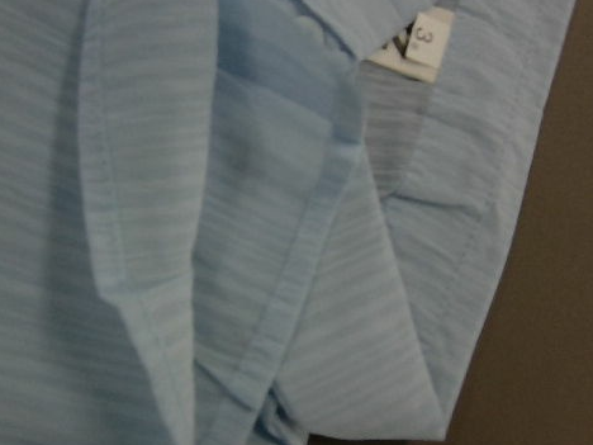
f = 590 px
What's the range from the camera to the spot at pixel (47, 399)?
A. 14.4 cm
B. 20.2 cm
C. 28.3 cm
A. 14.4 cm
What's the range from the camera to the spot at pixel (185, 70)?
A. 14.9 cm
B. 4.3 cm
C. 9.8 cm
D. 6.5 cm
A. 14.9 cm
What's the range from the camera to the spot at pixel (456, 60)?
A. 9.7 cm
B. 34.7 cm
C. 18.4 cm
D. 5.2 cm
C. 18.4 cm
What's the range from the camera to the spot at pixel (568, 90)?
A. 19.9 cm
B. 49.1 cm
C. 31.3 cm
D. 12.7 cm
A. 19.9 cm
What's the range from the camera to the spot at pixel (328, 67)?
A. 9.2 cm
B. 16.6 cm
B. 16.6 cm
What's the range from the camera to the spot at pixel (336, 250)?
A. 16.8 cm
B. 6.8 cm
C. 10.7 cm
A. 16.8 cm
